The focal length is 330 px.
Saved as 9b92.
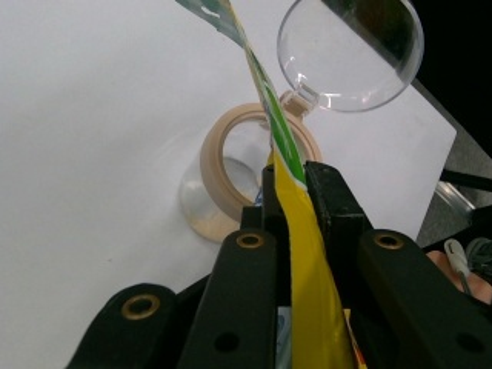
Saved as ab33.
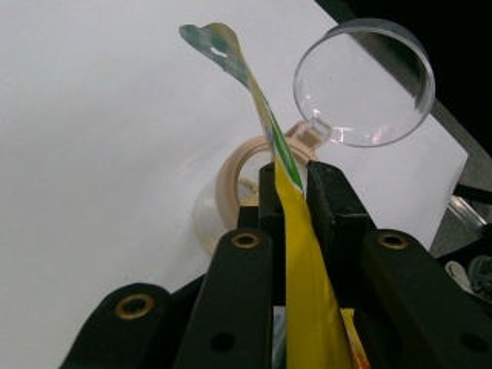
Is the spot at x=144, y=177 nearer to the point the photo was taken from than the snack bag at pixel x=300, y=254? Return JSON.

{"estimate": false}

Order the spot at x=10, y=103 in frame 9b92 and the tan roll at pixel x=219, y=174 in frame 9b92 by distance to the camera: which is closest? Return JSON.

{"estimate": "tan roll at pixel x=219, y=174 in frame 9b92"}

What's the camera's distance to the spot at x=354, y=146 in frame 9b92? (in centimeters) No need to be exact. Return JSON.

{"estimate_cm": 36}

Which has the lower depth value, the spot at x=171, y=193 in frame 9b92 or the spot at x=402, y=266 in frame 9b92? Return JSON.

{"estimate": "spot at x=402, y=266 in frame 9b92"}

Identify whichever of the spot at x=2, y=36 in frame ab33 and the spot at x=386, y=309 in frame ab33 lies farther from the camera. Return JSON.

{"estimate": "spot at x=2, y=36 in frame ab33"}

